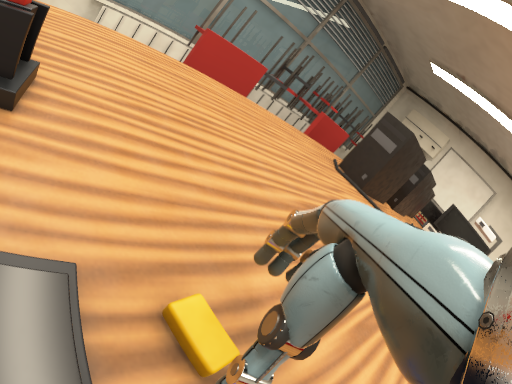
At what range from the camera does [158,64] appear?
0.740 m

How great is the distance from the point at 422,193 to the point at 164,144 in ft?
7.545

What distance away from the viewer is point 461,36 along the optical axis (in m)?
2.441

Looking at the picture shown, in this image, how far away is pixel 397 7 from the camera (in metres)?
3.207

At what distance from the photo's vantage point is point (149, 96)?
0.517m

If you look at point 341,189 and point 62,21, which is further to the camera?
point 341,189

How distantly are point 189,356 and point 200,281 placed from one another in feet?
0.297

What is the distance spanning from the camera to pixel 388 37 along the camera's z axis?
4.637 m

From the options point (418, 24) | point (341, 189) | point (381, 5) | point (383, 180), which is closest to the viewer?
point (341, 189)

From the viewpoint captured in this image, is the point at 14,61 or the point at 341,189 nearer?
the point at 14,61

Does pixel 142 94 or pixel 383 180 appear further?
pixel 383 180

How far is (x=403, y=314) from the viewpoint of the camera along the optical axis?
0.179 ft

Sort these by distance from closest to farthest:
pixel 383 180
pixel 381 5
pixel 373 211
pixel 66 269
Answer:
1. pixel 373 211
2. pixel 66 269
3. pixel 383 180
4. pixel 381 5

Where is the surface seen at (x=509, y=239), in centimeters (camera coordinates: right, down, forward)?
(575.9, 107.9, 391.2)

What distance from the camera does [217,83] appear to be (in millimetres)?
1060

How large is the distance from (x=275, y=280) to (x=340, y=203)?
240 millimetres

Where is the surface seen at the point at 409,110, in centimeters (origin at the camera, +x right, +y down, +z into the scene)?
(433.2, -230.0, 629.7)

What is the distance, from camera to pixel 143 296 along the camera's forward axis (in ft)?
0.671

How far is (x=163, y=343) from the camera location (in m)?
0.183

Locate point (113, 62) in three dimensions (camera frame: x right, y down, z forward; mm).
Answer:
(-351, -319, 527)

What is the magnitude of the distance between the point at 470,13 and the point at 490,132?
320.5cm

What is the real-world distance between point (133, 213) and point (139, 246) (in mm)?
44

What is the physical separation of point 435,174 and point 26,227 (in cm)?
714.2
